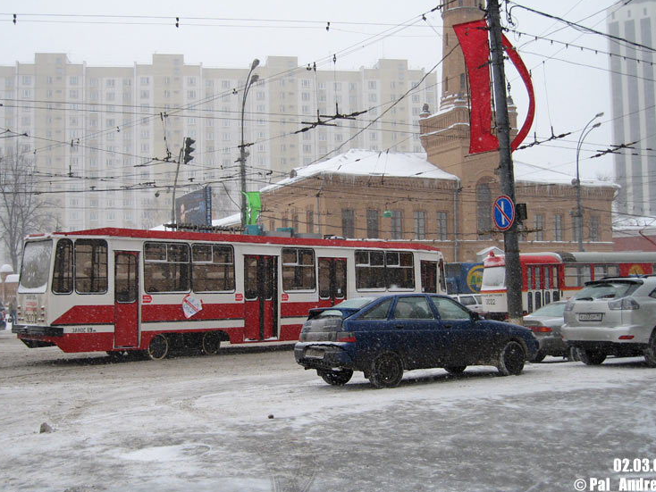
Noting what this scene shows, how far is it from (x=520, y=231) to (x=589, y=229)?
49112 mm

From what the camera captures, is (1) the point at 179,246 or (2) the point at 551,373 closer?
(2) the point at 551,373

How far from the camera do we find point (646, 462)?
5.72 m

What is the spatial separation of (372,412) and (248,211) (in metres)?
24.7

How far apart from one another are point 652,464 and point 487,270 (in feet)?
79.9

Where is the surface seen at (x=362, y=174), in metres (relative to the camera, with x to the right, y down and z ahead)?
(2.67, -5.54, 52.27)

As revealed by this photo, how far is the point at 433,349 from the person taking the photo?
10805mm

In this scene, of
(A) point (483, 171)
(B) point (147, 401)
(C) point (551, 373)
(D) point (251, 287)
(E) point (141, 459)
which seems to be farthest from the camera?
(A) point (483, 171)

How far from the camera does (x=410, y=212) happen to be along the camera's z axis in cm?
5513

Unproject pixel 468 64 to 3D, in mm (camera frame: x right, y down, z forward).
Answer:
(3485, -4491, 16677)

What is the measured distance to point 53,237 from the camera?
50.5 feet

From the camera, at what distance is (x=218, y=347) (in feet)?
60.5

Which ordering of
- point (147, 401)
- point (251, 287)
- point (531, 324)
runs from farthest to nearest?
point (251, 287) > point (531, 324) > point (147, 401)

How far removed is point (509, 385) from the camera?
410 inches

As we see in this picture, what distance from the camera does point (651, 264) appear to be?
28.5 meters

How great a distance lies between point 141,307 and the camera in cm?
1645

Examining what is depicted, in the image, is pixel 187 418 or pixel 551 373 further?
pixel 551 373

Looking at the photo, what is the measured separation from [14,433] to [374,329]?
5127mm

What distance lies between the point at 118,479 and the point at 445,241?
169 ft

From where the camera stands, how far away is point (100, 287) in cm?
1580

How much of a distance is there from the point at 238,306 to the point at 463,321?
858cm

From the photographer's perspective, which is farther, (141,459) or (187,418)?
(187,418)

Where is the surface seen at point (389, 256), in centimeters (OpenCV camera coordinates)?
(200, 35, 2199)
